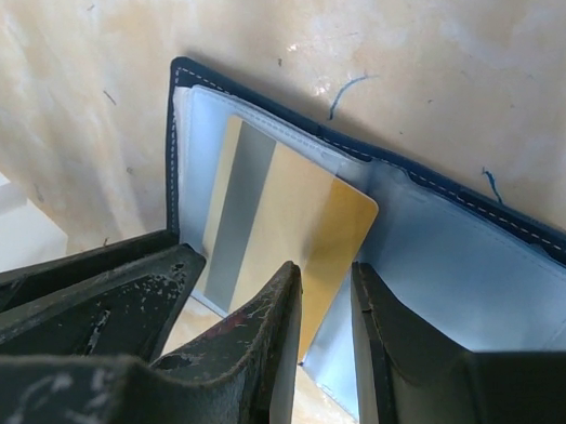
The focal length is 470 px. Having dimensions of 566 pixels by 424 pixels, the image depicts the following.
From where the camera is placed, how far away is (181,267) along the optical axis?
0.592 feet

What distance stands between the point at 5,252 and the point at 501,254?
0.733ft

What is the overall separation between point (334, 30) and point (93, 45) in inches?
4.08

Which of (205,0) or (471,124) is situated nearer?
(471,124)

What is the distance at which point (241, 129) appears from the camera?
0.506ft

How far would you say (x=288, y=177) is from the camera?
15.2cm

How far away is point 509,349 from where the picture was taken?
5.17 inches

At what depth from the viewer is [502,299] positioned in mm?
127

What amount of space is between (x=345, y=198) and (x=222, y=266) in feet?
0.225

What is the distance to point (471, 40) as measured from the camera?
0.109m

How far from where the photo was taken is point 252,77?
150mm

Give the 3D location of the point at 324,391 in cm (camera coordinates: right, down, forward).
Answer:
(1.7, 7.3, 19.1)

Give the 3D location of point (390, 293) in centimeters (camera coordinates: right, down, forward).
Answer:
(2.6, 2.0, 11.1)

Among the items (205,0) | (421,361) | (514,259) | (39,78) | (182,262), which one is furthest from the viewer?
(39,78)

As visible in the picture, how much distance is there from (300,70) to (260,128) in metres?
0.023

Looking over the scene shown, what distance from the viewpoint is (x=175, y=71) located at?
164 millimetres

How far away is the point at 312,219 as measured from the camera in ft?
0.503

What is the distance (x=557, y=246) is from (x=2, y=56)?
236 mm

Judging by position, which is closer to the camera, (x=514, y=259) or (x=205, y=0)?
(x=514, y=259)

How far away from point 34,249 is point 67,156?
57mm

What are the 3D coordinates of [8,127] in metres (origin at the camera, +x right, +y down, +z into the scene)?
(-0.133, -0.042, 0.243)

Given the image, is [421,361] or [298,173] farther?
[298,173]

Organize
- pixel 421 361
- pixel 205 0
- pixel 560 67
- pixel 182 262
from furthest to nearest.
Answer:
1. pixel 182 262
2. pixel 205 0
3. pixel 560 67
4. pixel 421 361
